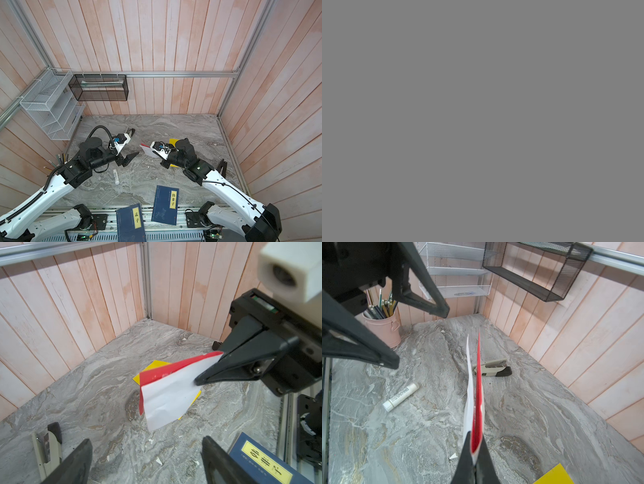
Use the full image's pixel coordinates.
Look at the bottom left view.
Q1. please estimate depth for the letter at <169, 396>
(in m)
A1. 0.160 metres

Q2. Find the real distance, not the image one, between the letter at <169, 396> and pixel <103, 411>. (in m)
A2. 0.346 metres

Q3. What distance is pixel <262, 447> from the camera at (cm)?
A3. 35.7 centimetres

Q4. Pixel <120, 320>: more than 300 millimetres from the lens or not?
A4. yes

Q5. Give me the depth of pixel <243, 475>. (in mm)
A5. 65 millimetres

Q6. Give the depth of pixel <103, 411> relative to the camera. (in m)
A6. 0.420 metres

